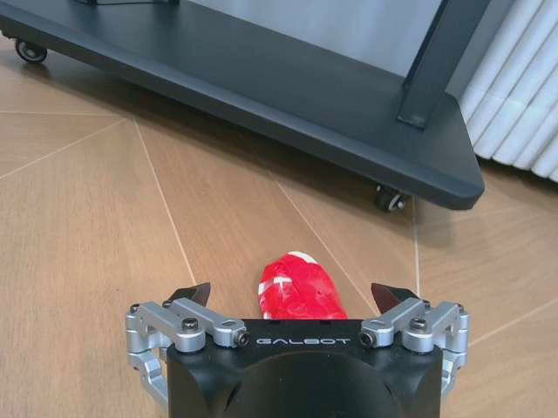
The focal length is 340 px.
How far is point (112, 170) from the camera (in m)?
0.364
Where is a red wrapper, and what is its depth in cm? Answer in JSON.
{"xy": [297, 289], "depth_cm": 25.3}
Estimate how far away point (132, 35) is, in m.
0.461
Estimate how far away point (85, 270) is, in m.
0.261
